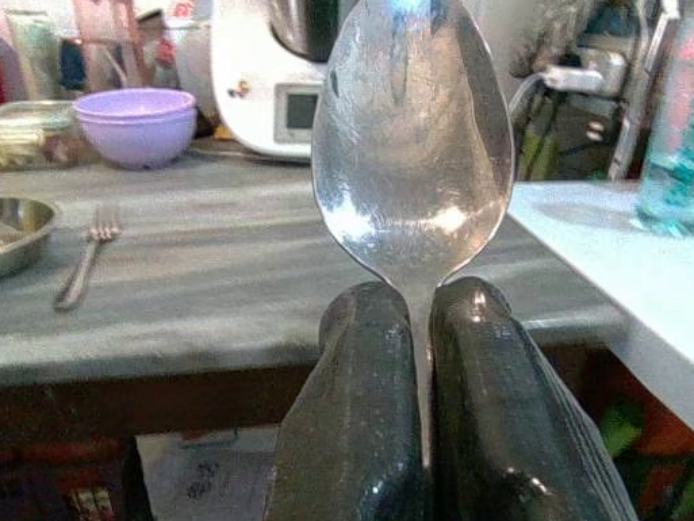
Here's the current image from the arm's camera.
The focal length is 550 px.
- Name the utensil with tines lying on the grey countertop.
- It is a metal fork.
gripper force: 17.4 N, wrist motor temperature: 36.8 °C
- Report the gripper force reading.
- 17.4 N
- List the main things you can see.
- Spoon, fork, purple bowl, metal bowl, white appliance, gripper fingers, countertop.
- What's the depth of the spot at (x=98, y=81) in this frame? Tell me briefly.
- Close to 77.0 centimeters.
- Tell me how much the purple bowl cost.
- Can't tell from the photo.
